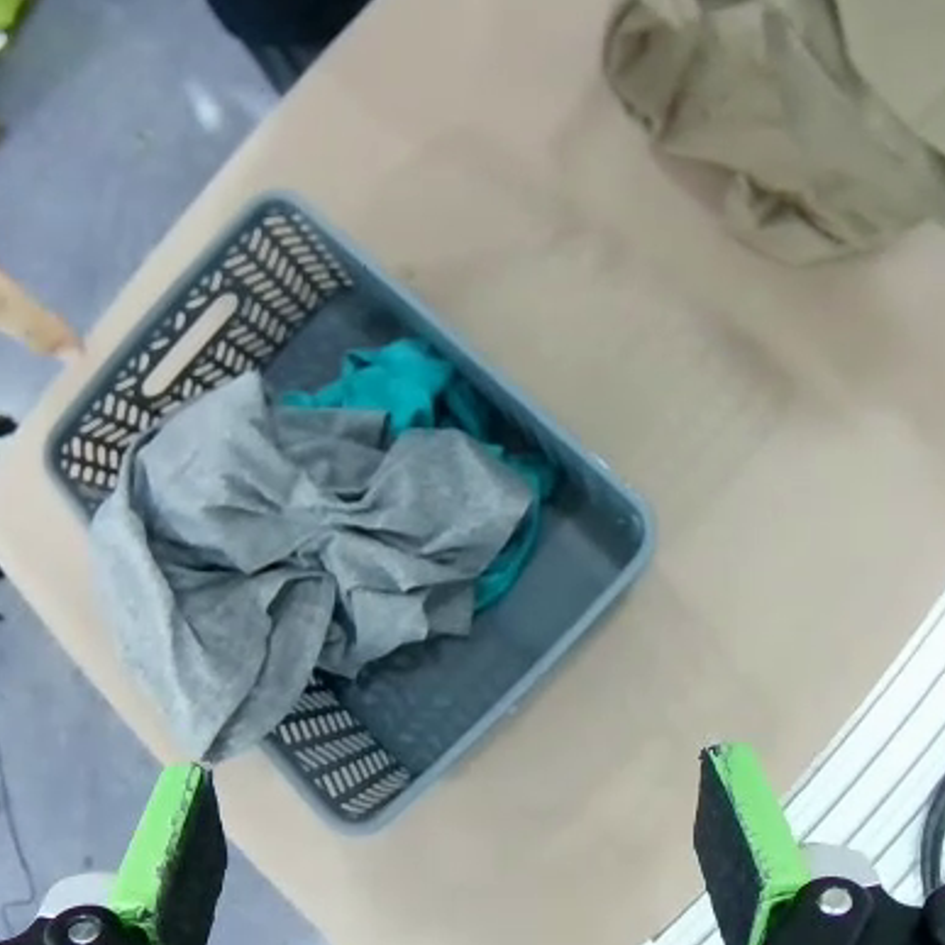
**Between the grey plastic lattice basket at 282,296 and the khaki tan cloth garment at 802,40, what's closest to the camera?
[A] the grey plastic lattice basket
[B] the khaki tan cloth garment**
B

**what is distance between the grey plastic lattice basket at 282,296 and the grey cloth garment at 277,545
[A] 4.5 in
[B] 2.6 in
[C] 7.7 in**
C

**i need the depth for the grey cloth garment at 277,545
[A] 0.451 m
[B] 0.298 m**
A

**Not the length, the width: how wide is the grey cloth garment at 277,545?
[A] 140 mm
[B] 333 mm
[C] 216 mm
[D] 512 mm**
C

